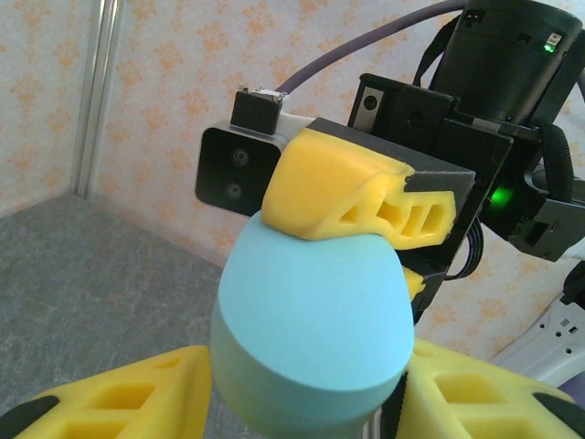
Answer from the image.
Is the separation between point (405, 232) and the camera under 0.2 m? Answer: Yes.
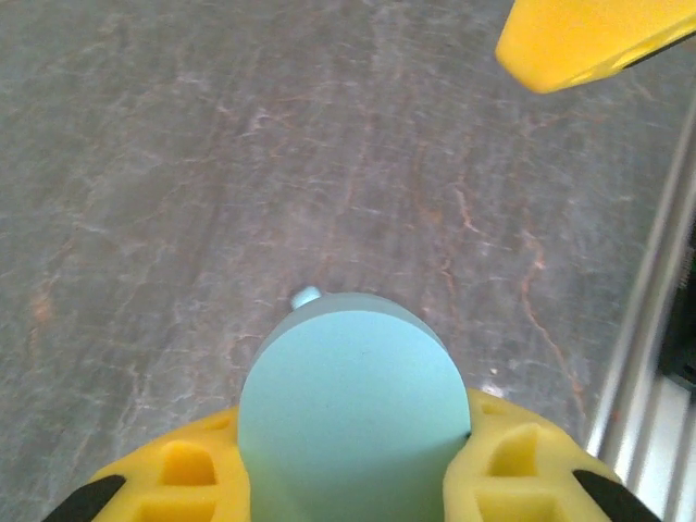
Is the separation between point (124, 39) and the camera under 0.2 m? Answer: No.
